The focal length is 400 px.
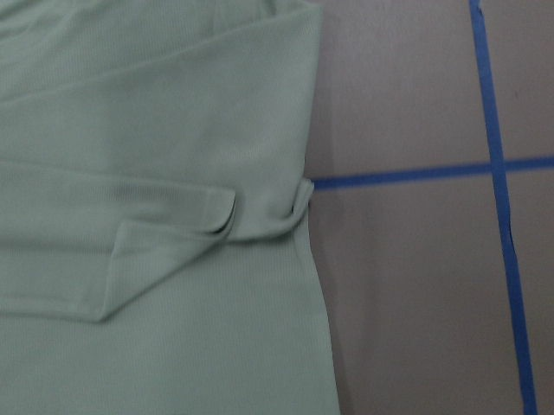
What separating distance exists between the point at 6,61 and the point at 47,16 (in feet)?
0.178

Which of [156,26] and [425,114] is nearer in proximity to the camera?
[425,114]

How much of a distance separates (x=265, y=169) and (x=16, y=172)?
0.214 meters

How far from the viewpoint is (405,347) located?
0.995 ft

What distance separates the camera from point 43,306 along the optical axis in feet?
1.077

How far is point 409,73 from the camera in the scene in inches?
12.66

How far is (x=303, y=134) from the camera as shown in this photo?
32.5 cm

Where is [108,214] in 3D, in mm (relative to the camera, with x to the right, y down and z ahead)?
(-138, 7, 326)

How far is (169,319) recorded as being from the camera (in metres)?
0.314

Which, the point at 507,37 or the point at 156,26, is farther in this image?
the point at 156,26

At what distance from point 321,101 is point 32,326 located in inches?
11.84

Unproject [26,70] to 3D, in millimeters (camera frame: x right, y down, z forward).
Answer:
(-223, -121, 353)

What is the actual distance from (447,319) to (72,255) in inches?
11.82

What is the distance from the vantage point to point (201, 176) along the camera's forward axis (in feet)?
1.069

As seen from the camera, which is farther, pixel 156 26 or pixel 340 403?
pixel 156 26

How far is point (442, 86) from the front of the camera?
31.8 cm

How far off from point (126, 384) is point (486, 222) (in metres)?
0.308

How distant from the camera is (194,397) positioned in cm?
31.0

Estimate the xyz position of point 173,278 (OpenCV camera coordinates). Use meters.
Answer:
(-0.082, 0.057, 0.314)

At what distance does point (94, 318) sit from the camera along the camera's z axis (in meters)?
0.323

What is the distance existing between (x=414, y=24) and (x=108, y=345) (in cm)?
35.8
